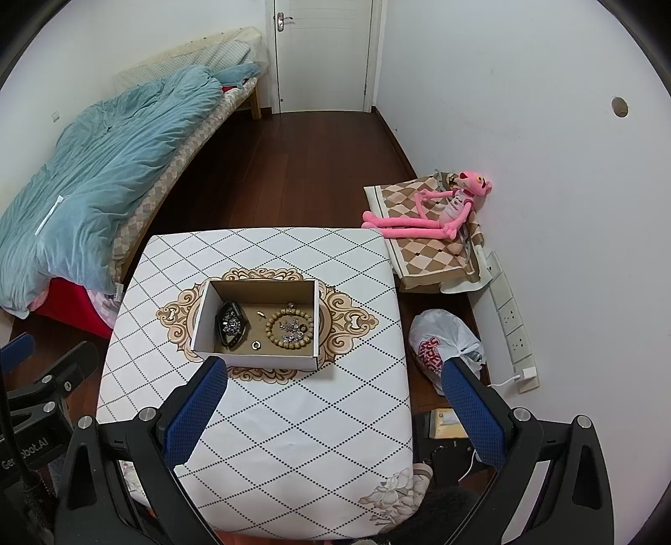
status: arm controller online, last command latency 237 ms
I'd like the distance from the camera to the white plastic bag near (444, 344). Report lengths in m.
0.692
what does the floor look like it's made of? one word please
wood
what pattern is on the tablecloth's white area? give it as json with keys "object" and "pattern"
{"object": "tablecloth", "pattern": "diamond grid of dark dashed lines"}
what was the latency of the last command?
the last command's latency was 237 ms.
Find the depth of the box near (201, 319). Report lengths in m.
0.350
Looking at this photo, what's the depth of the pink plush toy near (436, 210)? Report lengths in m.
0.916
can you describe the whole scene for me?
it's a narrow bedroom with white walls, a dark reddish-brown floor and a bed with a rumpled blue cover on the left. in front is a table with a patterned cloth, holding an open box with a watch, a beaded bracelet and a few small shiny pieces. a pink plush toy and a white plastic bag are over by the right wall, and black gripper arms with blue pads show at the bottom.
